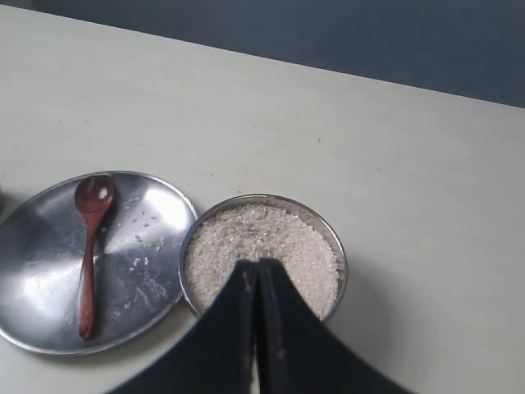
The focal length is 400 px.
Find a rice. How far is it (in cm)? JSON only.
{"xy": [250, 231], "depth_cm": 36.7}
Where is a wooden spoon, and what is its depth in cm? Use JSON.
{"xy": [95, 190], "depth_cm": 43.7}
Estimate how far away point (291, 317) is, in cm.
8.4
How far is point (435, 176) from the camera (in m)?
0.51
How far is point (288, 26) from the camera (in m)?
0.88
